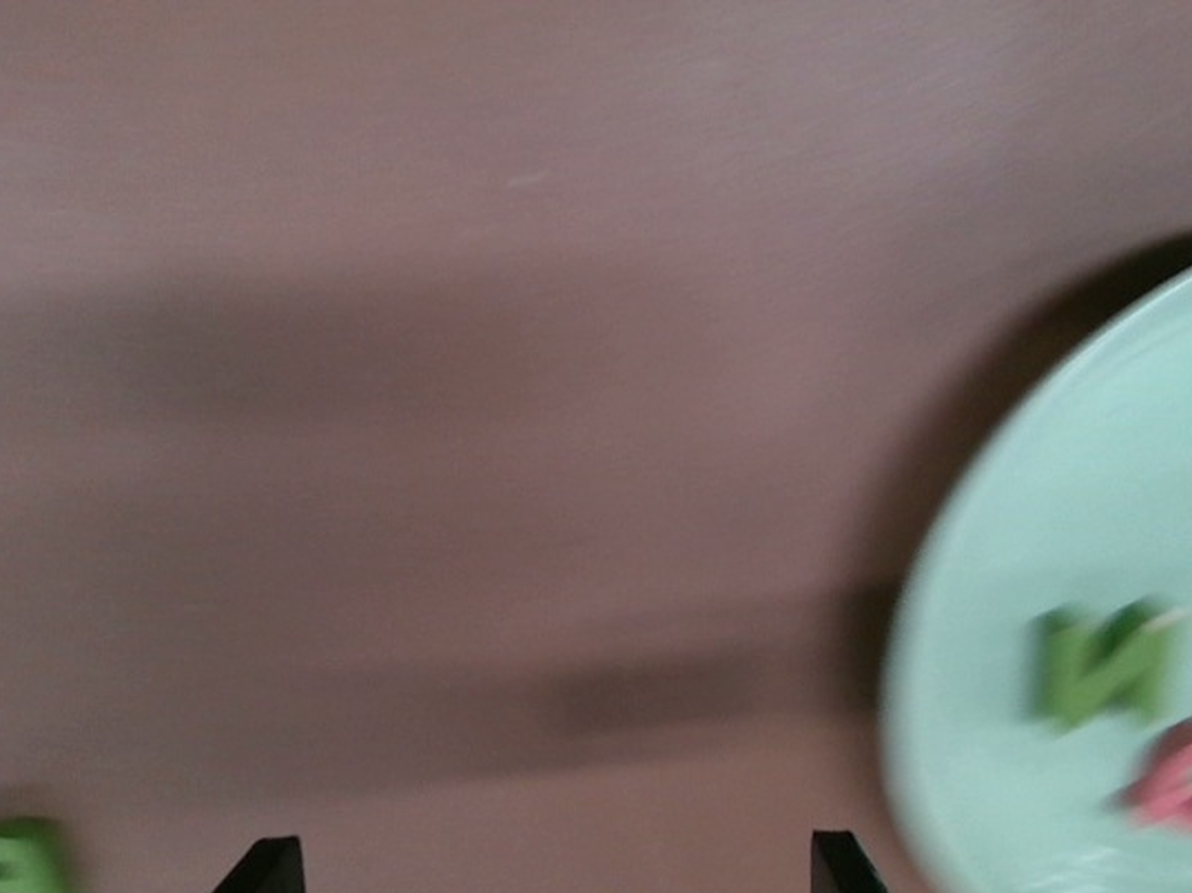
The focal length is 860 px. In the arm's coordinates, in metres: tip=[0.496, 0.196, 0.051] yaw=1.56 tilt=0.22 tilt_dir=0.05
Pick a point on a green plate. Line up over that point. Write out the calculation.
Green plate: at (1153, 475)
Spot straight below the gripper: (565, 700)
Gap right in the image ≈ 0.137 m
Gap up in the image ≈ 0.057 m
Image right, in the arm's axes = (cos(yaw), sin(yaw)) = (cos(1.56), sin(1.56)) = (0.011, 1.000)
Image up, in the arm's axes = (-sin(yaw), cos(yaw)) = (-1.000, 0.011)
Move = gap right × image right + gap up × image up = 0.137 × (0.011, 1.000) + 0.057 × (-1.000, 0.011) = (-0.055, 0.138) m
Target = tip + move = (0.496, 0.196) + (-0.055, 0.138) = (0.441, 0.334) m
Distance to move = √((-0.055)² + 0.138²) = 0.149 m
Lined up before the move (within 0.02 m)? 0.149 ≥ 0.02, so no
